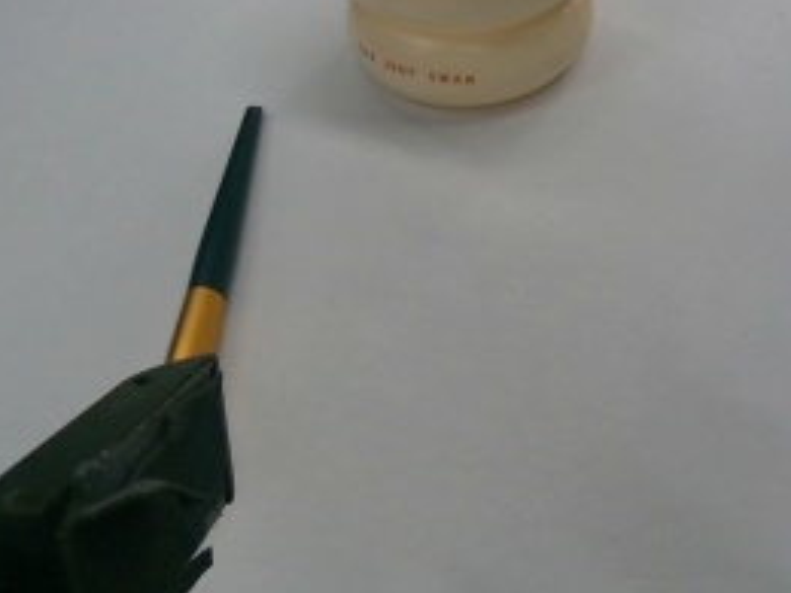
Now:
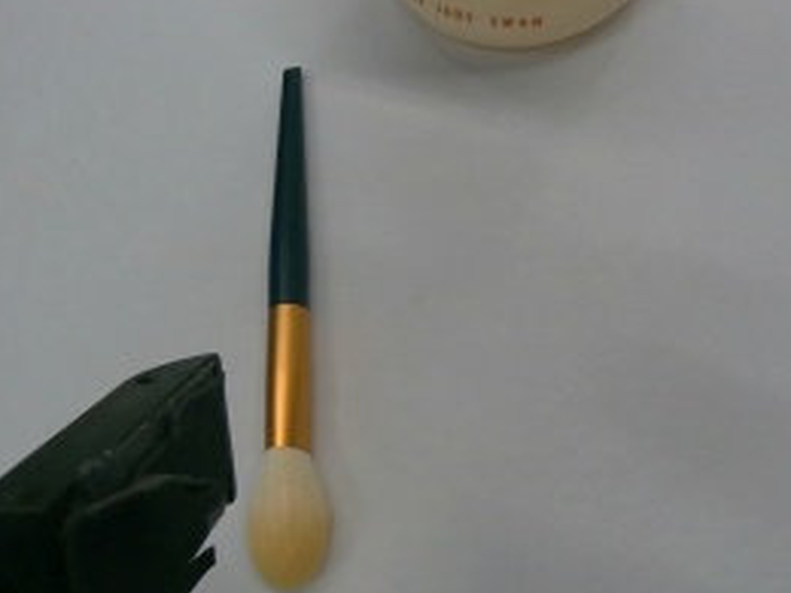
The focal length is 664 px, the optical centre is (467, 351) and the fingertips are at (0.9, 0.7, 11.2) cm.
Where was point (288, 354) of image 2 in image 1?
[194, 335]
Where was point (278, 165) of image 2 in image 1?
[223, 179]
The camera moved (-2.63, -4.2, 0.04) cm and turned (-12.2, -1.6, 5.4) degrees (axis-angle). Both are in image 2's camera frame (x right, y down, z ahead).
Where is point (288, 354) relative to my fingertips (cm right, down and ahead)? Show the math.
In image 1: (194, 335)
Lens distortion: small
Corrected for the turn = (194, 335) rotated by (12.2, 1.6, -5.4) degrees = (202, 217)
Shift in y = 217 − 354 = -137 px
Pixels from centre = 217 − 351 = -134 px
Depth = (focal length × move down − pixels from centre × move ahead) ÷ shift = (664 × (-4.2) − (-134) × 0.04) ÷ (-137) = (-2788.8 − (-5.36)) ÷ (-137) = -2783.44 ÷ (-137) = 20.3 cm
Right of the camera = (x − centre x) × depth ÷ focal length = (288 − 467) × 20.3 ÷ 664 = -5.5 cm
Down from the camera = (y − centre y) × depth ÷ focal length = (354 − 351) × 20.3 ÷ 664 = 0.1 cm
Offset = (right, down, depth) − fingertips = (-5.5, 0.1, 20.3) − (0.9, 0.7, 11.2) = (-6.4, -0.6, 9.1) cm
If I closed now, would that point be between the fingertips? no
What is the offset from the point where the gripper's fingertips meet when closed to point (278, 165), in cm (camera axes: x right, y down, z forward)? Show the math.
In image 1: (223, 179)
Lens distortion: small
Corrected for the turn = (223, 179) rotated by (12.2, 1.6, -5.4) degrees = (203, 45)
Shift in y = 45 − 165 = -120 px
Pixels from centre = 45 − 351 = -306 px
Depth = (focal length × move down − pixels from centre × move ahead) ÷ shift = (664 × (-4.2) − (-306) × 0.04) ÷ (-120) = (-2788.8 − (-12.24)) ÷ (-120) = -2776.56 ÷ (-120) = 23.1 cm
Right of the camera = (x − centre x) × depth ÷ focal length = (278 − 467) × 23.1 ÷ 664 = -6.6 cm
Down from the camera = (y − centre y) × depth ÷ focal length = (165 − 351) × 23.1 ÷ 664 = -6.5 cm
Offset = (right, down, depth) − fingertips = (-6.6, -6.5, 23.1) − (0.9, 0.7, 11.2) = (-7.5, -7.2, 11.9) cm
If I closed now, would that point be between the fingertips? no
